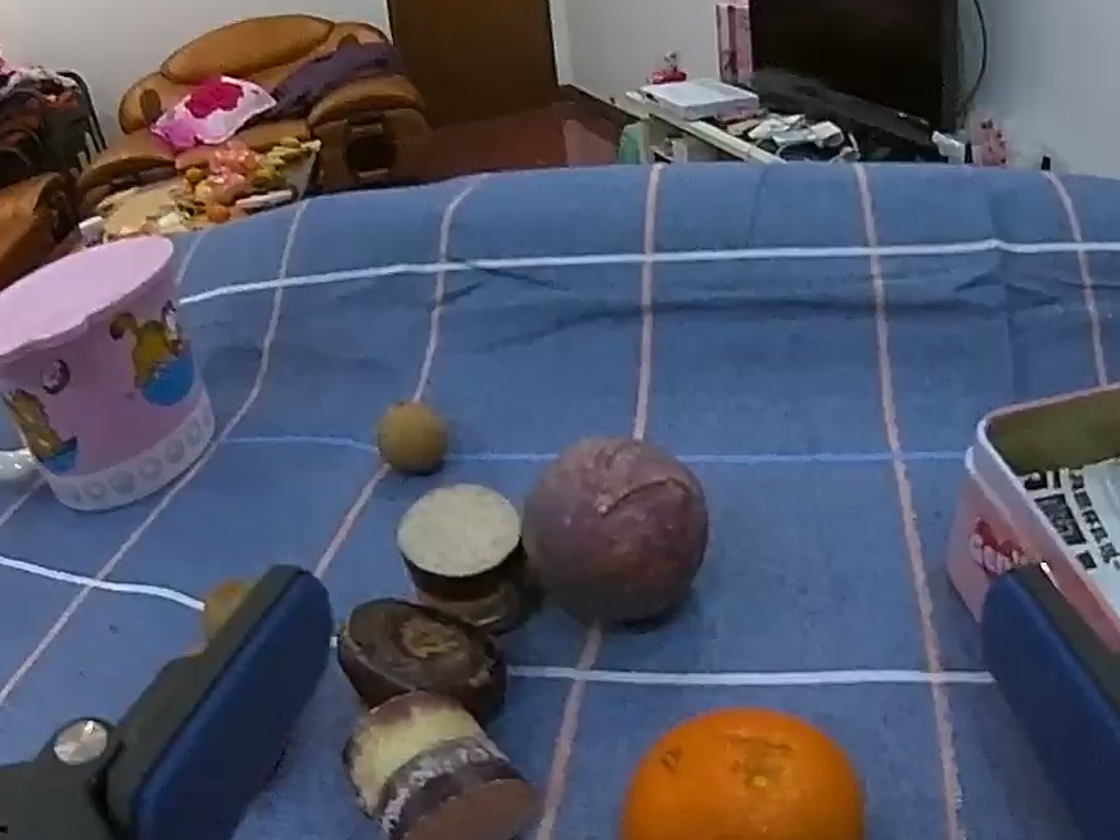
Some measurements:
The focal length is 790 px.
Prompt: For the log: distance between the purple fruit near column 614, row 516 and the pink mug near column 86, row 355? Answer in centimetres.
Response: 20.4 centimetres

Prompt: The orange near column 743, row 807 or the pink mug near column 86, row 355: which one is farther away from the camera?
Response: the pink mug

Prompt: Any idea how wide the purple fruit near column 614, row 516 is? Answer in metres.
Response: 0.046 metres

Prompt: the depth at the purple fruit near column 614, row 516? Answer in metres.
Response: 0.182 metres

